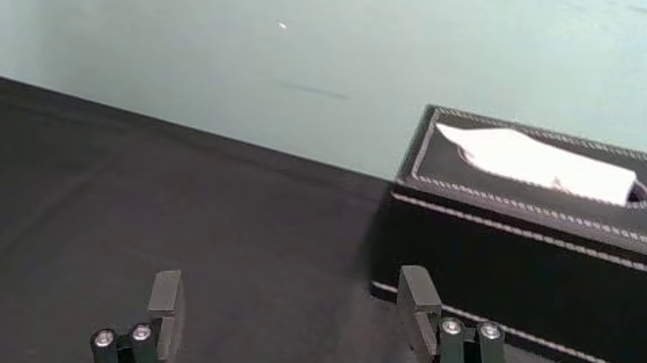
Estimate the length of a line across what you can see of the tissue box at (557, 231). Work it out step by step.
Actual size ≈ 14.6 cm
Opposite edges: (517, 343), (589, 142)
Size in pixels = √((589 − 517)² + (343 − 142)²) = 214 px
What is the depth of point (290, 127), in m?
0.83
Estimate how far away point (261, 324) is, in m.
0.34
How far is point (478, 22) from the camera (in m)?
0.66
